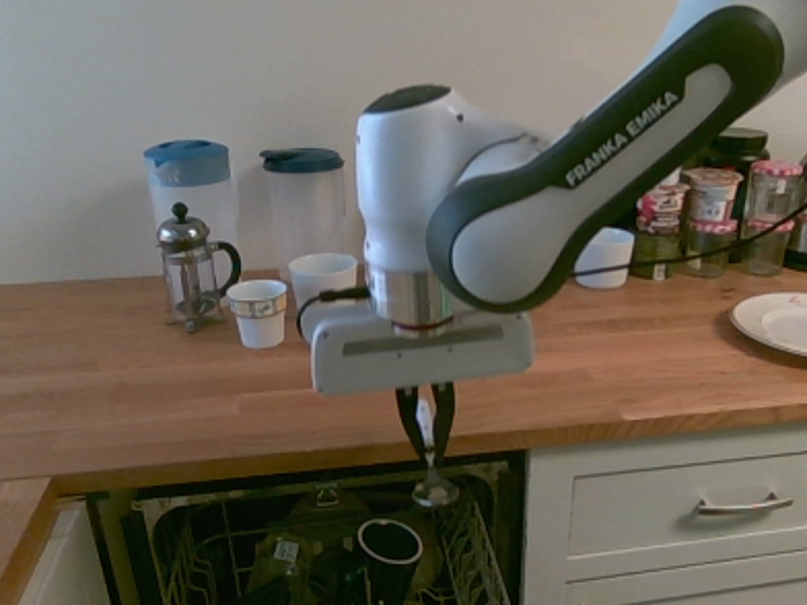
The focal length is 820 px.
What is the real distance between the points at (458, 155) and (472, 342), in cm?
17.4
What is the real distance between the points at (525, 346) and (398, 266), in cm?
14.5
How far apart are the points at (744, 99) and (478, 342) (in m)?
0.310
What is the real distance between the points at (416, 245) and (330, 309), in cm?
10.5
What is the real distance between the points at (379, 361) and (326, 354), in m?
0.047
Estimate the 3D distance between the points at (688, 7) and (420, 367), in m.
0.357
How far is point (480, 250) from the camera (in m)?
0.536
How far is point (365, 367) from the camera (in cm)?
71.4
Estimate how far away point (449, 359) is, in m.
0.724
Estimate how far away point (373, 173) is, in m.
0.617
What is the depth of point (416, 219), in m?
0.625
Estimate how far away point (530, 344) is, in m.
0.725
